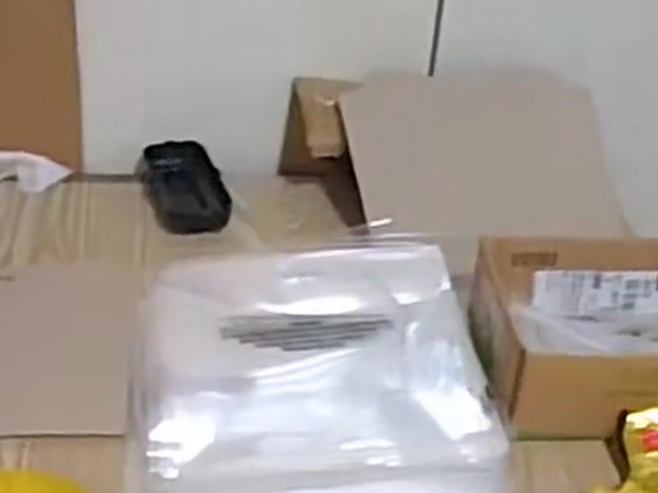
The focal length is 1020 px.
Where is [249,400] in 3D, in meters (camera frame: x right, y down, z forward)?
(-0.049, 0.095, 0.624)

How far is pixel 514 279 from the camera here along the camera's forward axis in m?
0.70

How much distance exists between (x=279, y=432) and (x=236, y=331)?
103mm

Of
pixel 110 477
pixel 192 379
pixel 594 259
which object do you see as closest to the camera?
pixel 110 477

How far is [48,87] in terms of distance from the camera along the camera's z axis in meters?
0.82

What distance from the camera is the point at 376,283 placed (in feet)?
2.36

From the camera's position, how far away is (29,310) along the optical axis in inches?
27.83

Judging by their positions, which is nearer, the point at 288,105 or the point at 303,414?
the point at 303,414

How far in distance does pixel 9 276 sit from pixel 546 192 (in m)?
0.47

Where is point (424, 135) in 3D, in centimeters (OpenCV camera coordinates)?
(8.5, -9.8, 89.9)

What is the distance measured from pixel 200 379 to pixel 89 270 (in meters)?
0.16

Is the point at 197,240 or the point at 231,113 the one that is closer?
the point at 197,240

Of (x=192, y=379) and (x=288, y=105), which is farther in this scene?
(x=288, y=105)

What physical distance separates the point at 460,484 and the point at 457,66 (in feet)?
1.39

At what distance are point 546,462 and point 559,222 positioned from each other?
34.8 cm

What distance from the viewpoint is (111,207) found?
0.81m

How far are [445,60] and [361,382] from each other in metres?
0.35

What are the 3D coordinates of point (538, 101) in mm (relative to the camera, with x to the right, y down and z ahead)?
(185, -128, 894)

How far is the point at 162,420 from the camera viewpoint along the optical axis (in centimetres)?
61.1

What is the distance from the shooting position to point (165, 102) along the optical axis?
2.794 ft

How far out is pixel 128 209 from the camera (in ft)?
2.66

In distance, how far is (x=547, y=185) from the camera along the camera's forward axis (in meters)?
0.91

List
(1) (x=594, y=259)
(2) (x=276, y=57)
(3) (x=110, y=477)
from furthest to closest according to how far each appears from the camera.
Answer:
(2) (x=276, y=57) > (1) (x=594, y=259) > (3) (x=110, y=477)
